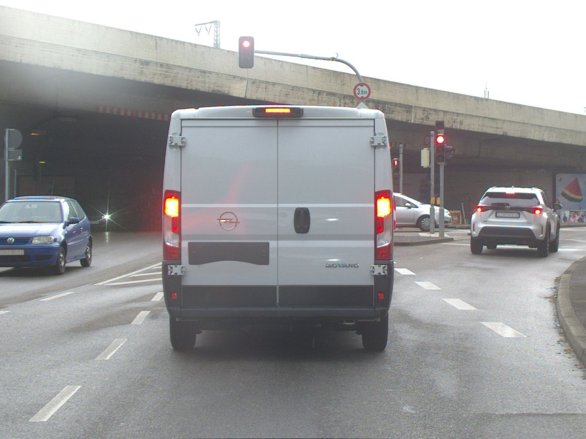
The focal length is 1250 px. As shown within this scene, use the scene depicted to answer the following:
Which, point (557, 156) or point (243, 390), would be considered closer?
point (243, 390)

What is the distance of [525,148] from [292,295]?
61.4 meters

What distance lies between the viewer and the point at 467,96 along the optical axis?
61238mm

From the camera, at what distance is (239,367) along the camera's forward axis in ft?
34.5

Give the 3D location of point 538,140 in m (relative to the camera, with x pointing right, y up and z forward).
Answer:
(13.73, 4.39, 70.35)

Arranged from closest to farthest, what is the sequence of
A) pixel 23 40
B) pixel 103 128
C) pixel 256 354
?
pixel 256 354
pixel 23 40
pixel 103 128

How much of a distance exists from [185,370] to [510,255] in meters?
17.7

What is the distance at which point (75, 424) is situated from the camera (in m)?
7.85

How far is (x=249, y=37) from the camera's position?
40904 mm

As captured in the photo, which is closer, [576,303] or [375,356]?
[375,356]

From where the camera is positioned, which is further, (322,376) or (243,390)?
(322,376)

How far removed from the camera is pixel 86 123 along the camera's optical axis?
179 feet

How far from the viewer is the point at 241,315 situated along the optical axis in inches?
421

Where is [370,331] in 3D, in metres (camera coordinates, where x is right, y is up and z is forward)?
(0.67, -0.96, 10.89)

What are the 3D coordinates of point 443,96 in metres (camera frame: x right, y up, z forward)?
(7.13, 5.82, 59.57)

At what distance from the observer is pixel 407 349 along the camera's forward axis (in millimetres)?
11307

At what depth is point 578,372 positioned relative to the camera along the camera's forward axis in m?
10.4

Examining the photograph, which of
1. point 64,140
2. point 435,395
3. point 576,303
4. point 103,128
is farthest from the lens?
point 64,140

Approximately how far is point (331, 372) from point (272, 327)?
148 centimetres

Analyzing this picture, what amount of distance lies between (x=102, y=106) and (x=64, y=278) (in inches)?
1065

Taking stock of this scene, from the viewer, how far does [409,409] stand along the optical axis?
8549 mm

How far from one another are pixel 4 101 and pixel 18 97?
1.95 meters

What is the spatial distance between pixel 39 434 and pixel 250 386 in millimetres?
2397
